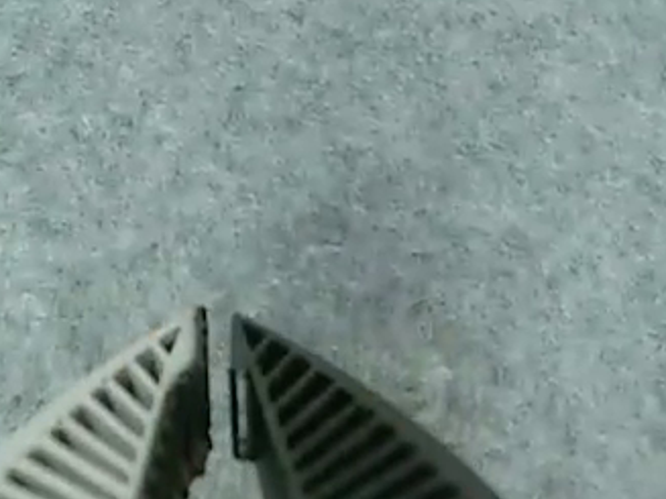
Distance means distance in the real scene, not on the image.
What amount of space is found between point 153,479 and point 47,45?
143mm

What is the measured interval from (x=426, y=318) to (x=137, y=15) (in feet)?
0.33

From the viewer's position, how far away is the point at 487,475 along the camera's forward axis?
0.22 meters

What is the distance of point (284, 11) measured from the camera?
230 millimetres

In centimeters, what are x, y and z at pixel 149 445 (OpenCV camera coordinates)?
(-2.0, 2.1, 10.1)

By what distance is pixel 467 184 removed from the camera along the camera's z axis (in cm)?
23.5

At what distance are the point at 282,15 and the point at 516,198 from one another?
0.07 m

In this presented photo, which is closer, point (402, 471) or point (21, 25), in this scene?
point (402, 471)

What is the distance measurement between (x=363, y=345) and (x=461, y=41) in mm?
85

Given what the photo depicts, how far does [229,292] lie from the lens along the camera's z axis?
212 mm

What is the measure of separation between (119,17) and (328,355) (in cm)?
9.5

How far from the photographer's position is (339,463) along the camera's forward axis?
10.2 centimetres

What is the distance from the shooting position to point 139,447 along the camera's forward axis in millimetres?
100

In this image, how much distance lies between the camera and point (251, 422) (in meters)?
0.12

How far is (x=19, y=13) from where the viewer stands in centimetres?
21.3

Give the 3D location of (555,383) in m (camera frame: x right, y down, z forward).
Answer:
(0.055, 0.033, 0.232)

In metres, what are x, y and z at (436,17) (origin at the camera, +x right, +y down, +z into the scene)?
(0.027, -0.061, 0.242)

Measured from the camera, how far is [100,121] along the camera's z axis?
0.21m

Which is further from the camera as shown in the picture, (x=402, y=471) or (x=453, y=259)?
(x=453, y=259)

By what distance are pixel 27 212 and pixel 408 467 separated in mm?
134
